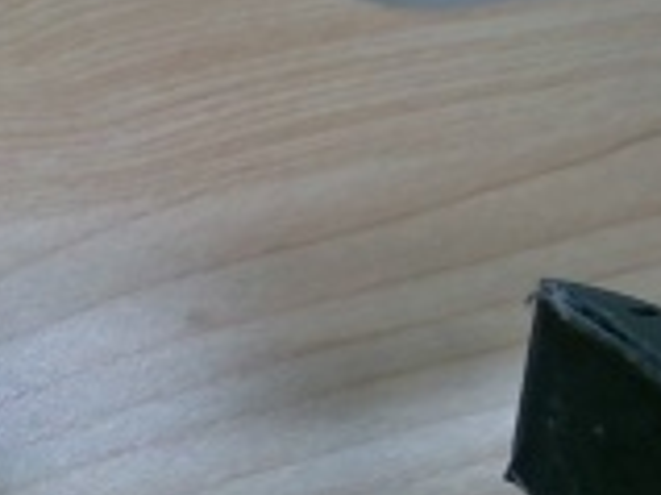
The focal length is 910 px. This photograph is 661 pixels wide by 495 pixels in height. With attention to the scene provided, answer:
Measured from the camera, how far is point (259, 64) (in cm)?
15.3

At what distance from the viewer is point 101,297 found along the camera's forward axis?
0.123 meters

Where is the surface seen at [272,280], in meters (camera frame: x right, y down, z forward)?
(-0.009, 0.005, 0.131)

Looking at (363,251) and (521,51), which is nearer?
(363,251)

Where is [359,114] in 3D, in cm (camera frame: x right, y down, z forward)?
(0.4, -2.1, 15.1)

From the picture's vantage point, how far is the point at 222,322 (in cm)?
12.6

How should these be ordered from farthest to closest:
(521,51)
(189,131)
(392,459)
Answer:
(521,51) > (189,131) > (392,459)

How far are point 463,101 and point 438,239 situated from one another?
0.028m

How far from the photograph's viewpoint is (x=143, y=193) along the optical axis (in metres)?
0.134

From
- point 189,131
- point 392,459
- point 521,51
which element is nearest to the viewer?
point 392,459

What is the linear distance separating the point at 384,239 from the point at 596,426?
0.055 metres

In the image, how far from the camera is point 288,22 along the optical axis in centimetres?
15.9

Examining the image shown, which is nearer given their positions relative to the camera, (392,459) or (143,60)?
(392,459)

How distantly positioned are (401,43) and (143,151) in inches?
2.00

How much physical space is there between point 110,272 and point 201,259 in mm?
13

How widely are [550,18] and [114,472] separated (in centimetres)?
11.3

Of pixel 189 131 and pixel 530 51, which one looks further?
pixel 530 51

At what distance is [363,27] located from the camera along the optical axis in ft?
0.533

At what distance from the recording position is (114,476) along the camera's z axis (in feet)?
0.363

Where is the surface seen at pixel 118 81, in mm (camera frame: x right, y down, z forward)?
(-34, -27, 144)

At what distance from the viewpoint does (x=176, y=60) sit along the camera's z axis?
0.149 metres

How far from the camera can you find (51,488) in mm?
108

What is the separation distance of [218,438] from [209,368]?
10 mm
